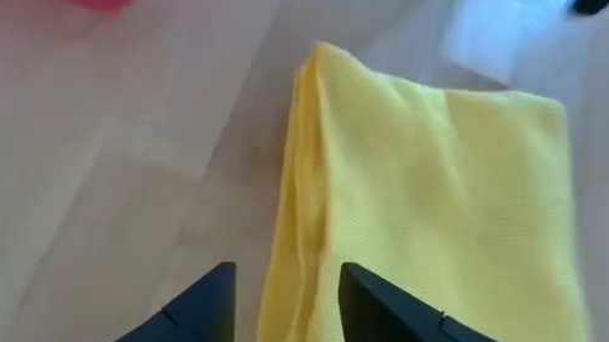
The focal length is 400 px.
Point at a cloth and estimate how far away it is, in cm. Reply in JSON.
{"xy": [424, 224], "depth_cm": 17.9}
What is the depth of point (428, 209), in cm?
17.9
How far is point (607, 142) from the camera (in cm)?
22.7
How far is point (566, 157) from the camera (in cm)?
19.1
